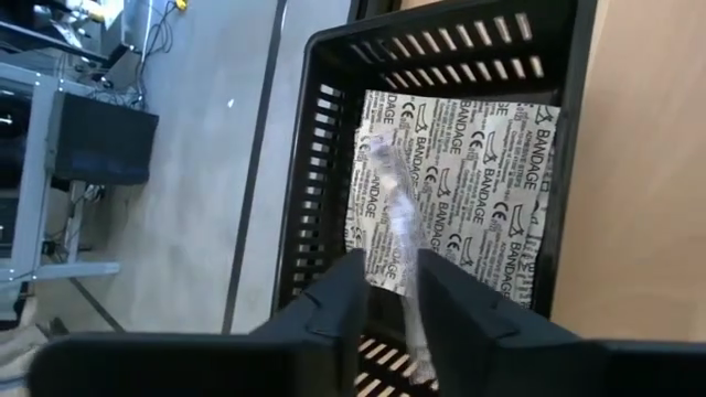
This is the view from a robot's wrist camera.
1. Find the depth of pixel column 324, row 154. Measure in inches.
6.8 inches.
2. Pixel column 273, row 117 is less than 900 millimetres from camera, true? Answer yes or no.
No.
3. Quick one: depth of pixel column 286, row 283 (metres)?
0.167 metres.
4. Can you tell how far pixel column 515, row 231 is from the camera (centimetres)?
14.1 centimetres.
